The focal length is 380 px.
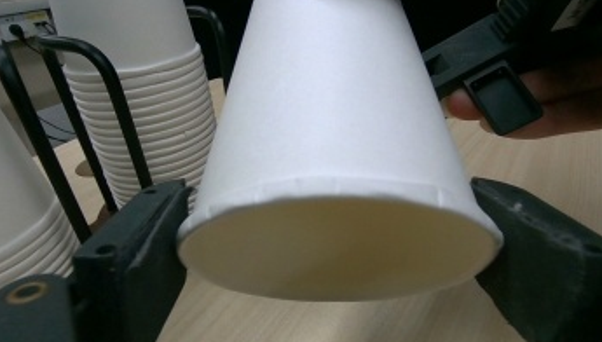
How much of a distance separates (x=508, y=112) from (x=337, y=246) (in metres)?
0.110

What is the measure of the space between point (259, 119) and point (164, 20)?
0.137 metres

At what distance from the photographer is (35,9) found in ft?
4.297

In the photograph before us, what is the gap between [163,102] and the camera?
19.8 cm

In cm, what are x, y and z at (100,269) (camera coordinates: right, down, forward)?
(-3.3, 1.6, 6.2)

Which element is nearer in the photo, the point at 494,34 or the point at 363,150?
the point at 363,150

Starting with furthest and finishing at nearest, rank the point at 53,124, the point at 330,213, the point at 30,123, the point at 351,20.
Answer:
the point at 53,124 > the point at 30,123 > the point at 351,20 > the point at 330,213

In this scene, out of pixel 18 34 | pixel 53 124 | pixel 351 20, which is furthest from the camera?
pixel 53 124

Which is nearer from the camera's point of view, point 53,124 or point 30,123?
point 30,123

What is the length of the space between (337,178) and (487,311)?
15.7 cm

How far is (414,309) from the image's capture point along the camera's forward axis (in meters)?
0.185

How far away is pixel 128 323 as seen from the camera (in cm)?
6.5

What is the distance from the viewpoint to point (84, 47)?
0.162 metres

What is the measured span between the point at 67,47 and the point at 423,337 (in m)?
0.206

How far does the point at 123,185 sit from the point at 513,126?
0.662ft

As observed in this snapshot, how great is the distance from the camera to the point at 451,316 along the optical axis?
0.594 ft

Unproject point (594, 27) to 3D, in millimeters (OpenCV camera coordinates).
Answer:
(109, -54, 141)

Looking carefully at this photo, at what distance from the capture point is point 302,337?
17.6cm

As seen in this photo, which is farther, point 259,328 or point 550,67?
point 259,328

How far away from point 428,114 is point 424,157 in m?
0.016

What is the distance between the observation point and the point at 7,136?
162 mm

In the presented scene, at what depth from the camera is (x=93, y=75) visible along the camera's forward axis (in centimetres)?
18.4

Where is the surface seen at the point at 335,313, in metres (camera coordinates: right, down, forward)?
(0.017, 0.070, 0.187)
